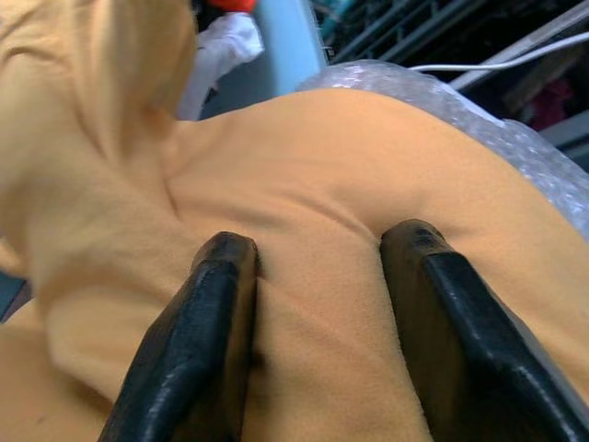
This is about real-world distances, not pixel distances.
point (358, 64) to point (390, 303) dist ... 13 cm
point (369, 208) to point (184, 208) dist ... 6 cm
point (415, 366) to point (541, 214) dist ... 7 cm
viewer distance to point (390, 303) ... 9 cm
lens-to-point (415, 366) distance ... 7 cm
